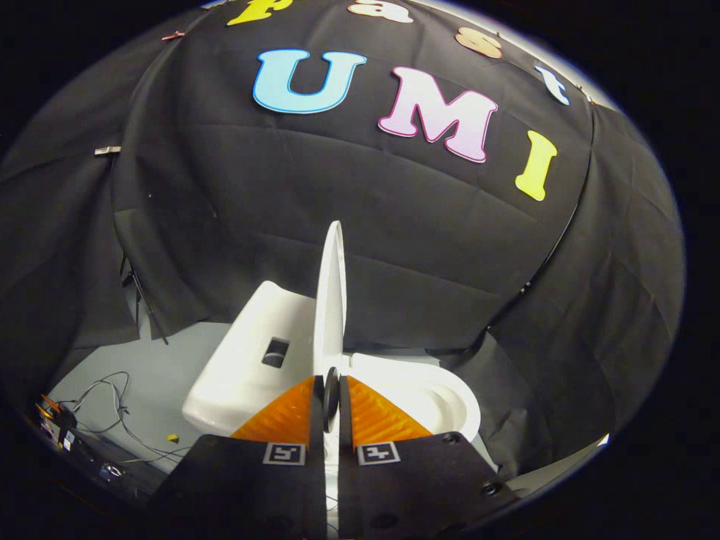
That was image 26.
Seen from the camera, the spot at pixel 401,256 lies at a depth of 0.873 meters.
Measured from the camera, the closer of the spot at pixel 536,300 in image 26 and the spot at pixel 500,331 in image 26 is the spot at pixel 536,300 in image 26.
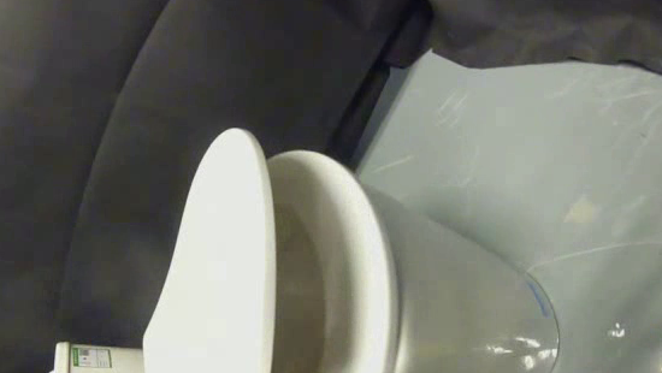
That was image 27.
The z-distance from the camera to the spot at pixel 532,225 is 0.568 meters.
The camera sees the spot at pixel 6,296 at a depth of 0.708 meters.
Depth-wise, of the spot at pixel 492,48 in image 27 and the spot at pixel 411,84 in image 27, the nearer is the spot at pixel 492,48 in image 27.
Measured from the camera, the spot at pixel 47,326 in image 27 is 0.812 meters away.
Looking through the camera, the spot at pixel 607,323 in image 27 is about 0.392 meters away.
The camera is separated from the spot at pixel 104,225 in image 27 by 0.785 meters.
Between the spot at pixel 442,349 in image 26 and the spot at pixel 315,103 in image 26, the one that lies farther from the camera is the spot at pixel 442,349 in image 26.
